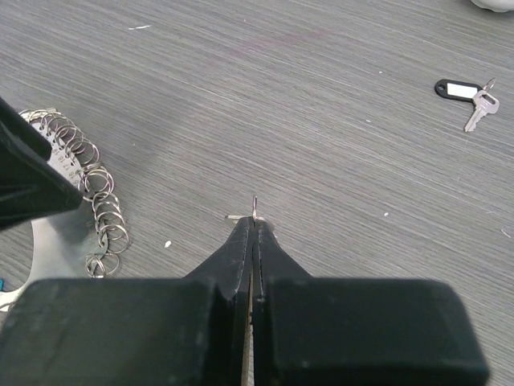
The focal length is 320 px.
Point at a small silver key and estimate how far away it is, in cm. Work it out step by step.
Location: (486, 104)
Edges: (472, 98), (488, 114)
Apparent size = sqrt((488 - 472)^2 + (114 - 98)^2) = 23 px
Actual size ≈ 2.1 cm
Depth = focal length * actual size / apparent size = 320 * 2.1 / 23 = 29.2 cm
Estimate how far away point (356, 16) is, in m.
0.345
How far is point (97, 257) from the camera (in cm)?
22.9
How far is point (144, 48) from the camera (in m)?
0.317
